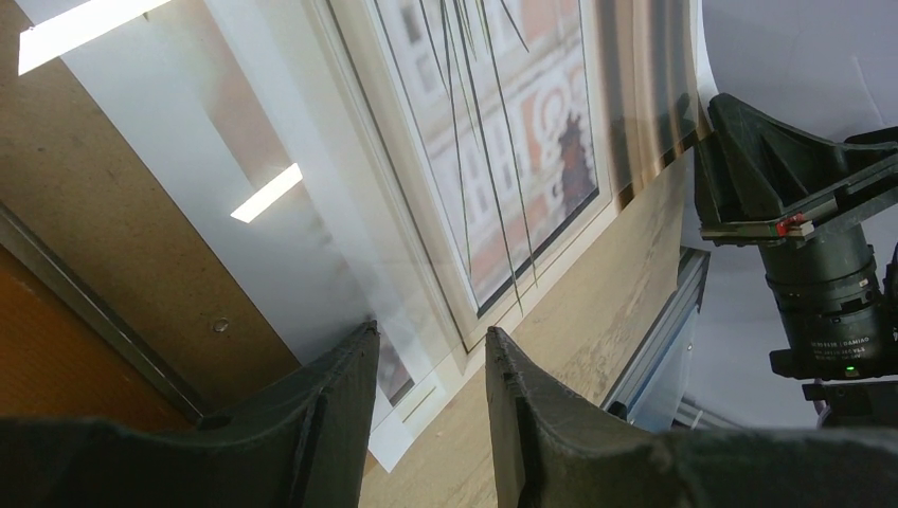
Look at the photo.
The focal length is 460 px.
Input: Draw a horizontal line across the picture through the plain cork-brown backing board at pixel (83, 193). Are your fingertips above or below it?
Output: below
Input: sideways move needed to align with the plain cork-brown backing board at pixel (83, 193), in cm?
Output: left 6.4 cm
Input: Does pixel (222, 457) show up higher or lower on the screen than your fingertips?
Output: lower
